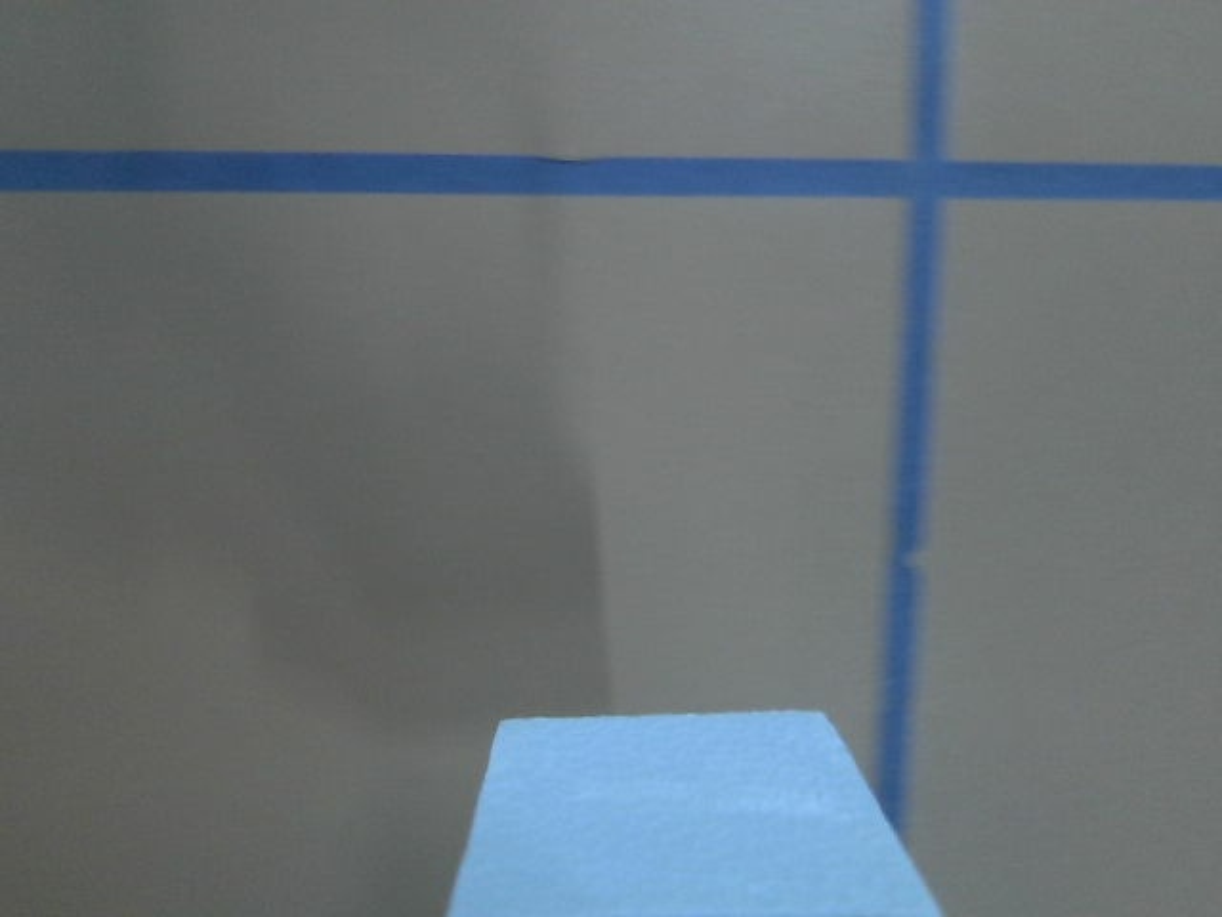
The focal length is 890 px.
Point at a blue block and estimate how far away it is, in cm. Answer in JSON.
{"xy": [701, 812], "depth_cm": 13.2}
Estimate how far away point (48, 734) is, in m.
0.234
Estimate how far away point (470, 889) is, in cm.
11.6
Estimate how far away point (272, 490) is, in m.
0.234
